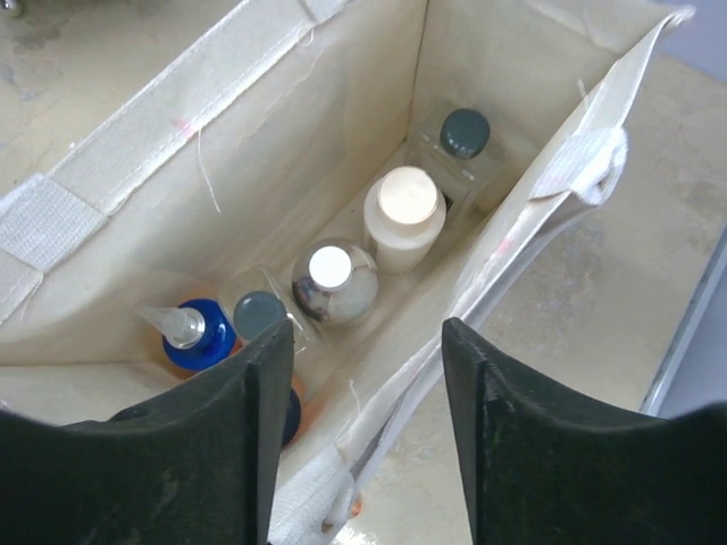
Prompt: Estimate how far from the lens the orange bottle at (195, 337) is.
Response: 313 mm

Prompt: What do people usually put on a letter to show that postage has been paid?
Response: A postage stamp

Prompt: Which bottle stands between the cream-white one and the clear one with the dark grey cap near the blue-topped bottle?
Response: The clear, round, white-capped bottle

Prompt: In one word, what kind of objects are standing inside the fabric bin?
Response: Bottles

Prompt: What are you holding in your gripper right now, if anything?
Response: Nothing

